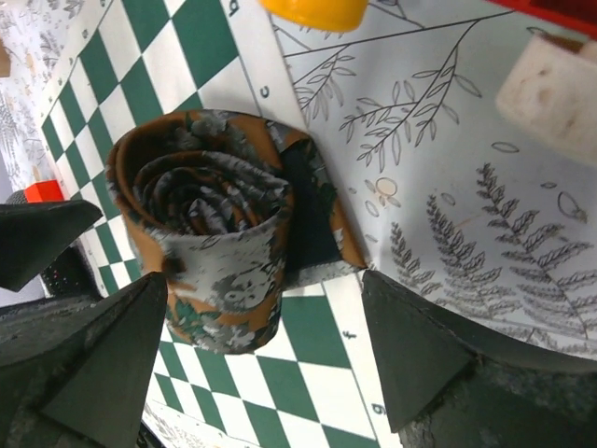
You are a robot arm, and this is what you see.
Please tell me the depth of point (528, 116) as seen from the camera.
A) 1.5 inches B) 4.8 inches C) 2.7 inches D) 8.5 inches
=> C
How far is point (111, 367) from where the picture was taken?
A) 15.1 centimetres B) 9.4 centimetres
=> B
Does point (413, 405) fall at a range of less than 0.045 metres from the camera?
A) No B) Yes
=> A
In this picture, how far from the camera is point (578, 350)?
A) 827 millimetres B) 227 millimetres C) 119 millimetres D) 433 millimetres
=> C
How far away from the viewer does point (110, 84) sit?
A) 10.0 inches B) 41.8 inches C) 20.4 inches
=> A
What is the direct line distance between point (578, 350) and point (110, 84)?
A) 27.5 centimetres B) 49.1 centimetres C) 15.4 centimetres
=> A
